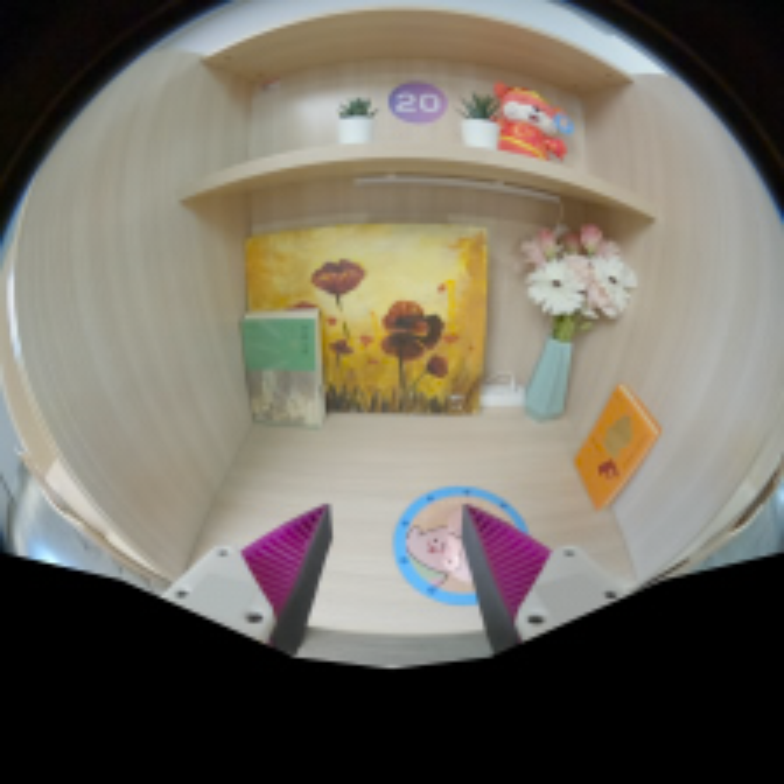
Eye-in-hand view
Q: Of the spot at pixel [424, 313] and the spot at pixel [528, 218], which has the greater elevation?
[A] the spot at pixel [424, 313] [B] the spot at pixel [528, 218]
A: [B] the spot at pixel [528, 218]
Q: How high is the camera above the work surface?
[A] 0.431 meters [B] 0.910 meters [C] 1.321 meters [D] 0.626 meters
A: [A] 0.431 meters
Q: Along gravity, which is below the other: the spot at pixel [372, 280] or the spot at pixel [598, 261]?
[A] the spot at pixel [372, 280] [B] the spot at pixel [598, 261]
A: [A] the spot at pixel [372, 280]
